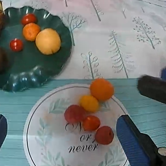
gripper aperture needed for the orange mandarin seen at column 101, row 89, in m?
0.045
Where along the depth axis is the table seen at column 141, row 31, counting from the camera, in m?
0.426
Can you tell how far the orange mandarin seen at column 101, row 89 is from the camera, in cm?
28.4
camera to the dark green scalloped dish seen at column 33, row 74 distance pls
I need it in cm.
32.0
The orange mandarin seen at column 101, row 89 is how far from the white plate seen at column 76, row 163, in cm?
13.5
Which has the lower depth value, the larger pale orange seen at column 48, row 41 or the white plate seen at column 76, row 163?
white plate
